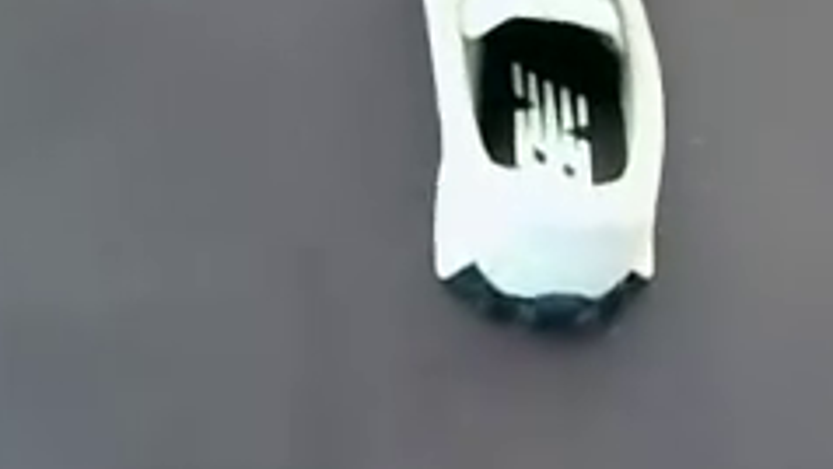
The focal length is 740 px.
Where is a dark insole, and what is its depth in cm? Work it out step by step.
Pixel: (547, 85)
Opposite edges: (477, 103), (621, 103)
Span in pixels = 621 - 477 = 144 px
Real span: about 5.0 cm
Distance = focal length * real span / span in pixels = 740 * 5.0 / 144 = 25.7 cm
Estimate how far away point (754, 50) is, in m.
0.334
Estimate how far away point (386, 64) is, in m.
0.336
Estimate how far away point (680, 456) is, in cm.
31.1
